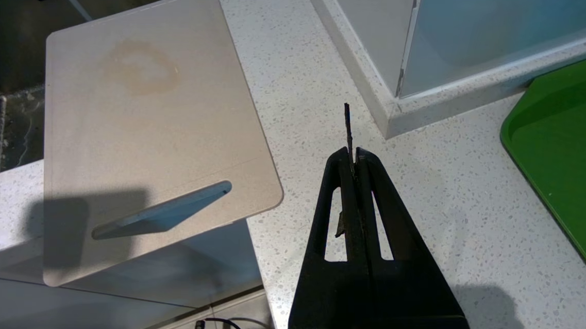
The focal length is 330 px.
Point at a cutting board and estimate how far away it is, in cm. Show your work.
Location: (146, 138)
Edge pixels: (44, 163), (250, 93)
Span in pixels = √((250 − 44)² + (163 − 93)²) = 218 px
Actual span ≈ 24.7 cm
Distance from the camera = focal length × actual span / span in pixels = 330 × 24.7 / 218 = 37.4 cm
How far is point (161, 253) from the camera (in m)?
0.350
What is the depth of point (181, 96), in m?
0.418
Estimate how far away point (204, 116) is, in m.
0.403
